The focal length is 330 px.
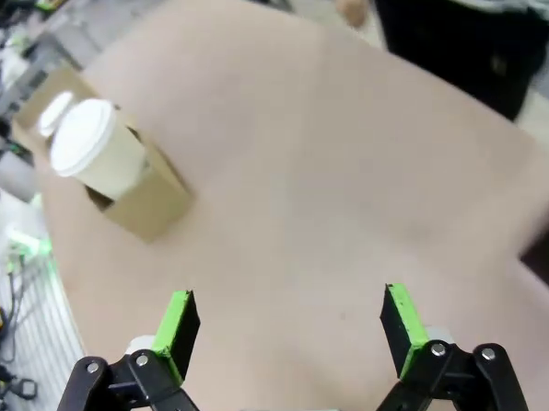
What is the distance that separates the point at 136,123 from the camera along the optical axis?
55.3 centimetres

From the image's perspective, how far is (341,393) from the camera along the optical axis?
275 millimetres

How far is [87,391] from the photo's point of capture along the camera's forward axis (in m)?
0.07

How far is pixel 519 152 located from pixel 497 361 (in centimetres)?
33.6

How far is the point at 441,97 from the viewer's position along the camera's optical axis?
377 millimetres

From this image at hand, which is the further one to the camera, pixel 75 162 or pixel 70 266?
pixel 70 266

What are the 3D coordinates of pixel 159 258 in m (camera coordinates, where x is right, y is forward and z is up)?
(-0.145, 0.406, -0.068)

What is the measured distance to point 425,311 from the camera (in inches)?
11.13

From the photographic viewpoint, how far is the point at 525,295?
0.824ft

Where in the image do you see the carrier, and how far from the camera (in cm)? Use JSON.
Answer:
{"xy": [150, 211], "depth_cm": 39.4}

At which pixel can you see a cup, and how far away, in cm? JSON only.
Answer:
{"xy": [95, 151], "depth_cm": 30.6}

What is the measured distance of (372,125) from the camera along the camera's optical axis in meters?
0.39

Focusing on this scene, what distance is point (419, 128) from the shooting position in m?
0.37

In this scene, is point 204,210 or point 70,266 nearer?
point 204,210

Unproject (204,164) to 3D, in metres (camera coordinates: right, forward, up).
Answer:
(-0.096, 0.451, 0.057)

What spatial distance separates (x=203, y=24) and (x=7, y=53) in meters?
1.76

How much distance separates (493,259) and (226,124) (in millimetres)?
384

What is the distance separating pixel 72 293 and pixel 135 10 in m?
3.81
